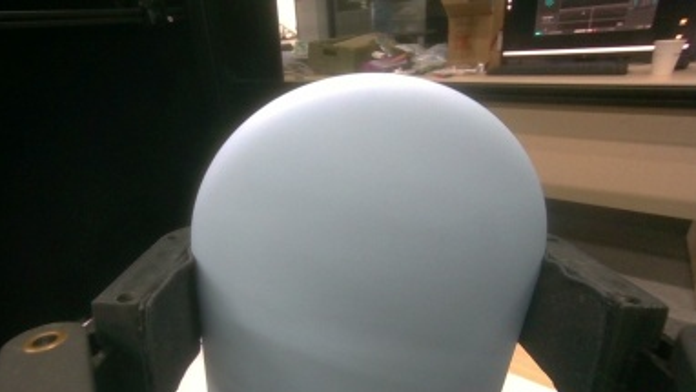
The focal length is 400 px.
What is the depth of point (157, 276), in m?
0.075
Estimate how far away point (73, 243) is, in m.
1.164
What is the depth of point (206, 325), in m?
0.089
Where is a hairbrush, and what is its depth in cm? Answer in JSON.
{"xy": [363, 265], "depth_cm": 7.4}
